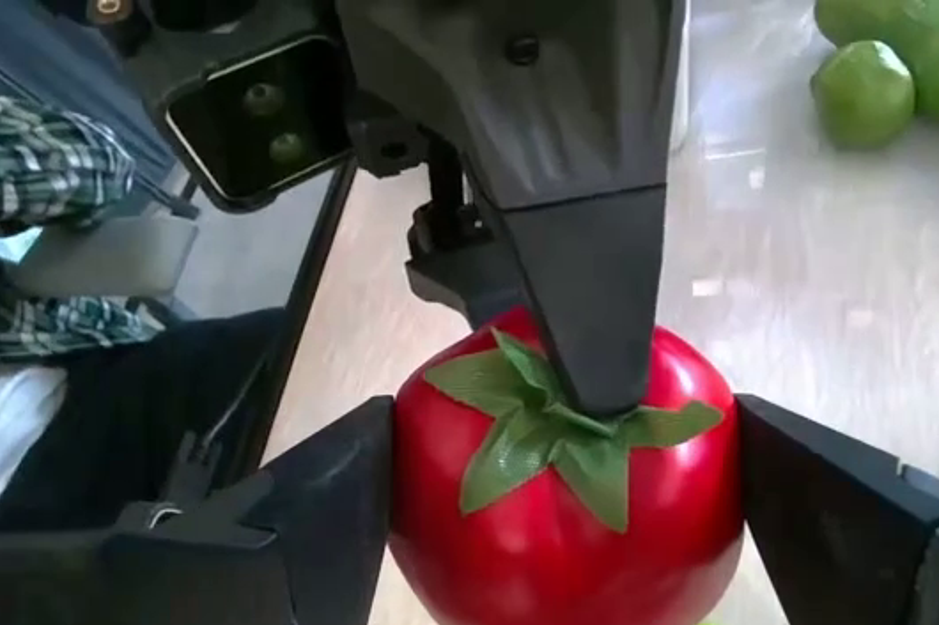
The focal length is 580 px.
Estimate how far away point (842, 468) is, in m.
0.073
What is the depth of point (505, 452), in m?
0.088
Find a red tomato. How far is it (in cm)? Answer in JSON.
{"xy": [519, 569], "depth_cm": 8.5}
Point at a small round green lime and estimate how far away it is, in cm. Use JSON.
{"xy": [861, 87], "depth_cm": 28.4}
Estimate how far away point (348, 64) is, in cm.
14.1
